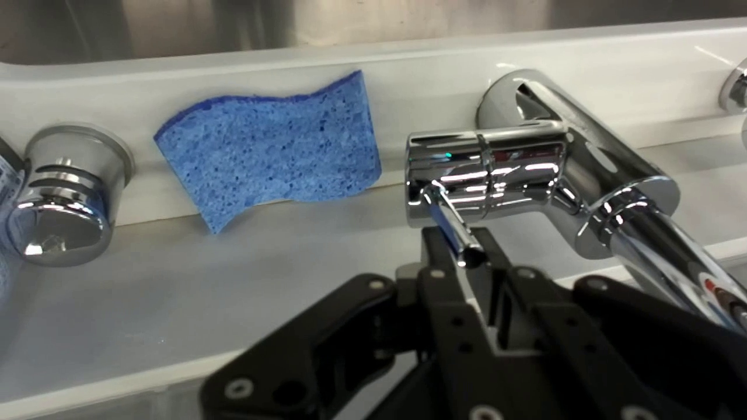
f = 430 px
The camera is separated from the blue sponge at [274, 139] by 22.5 cm.
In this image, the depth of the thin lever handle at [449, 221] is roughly 17.5 cm.
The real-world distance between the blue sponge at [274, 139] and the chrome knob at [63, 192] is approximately 9.5 cm.
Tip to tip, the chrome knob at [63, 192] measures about 6.9 cm.
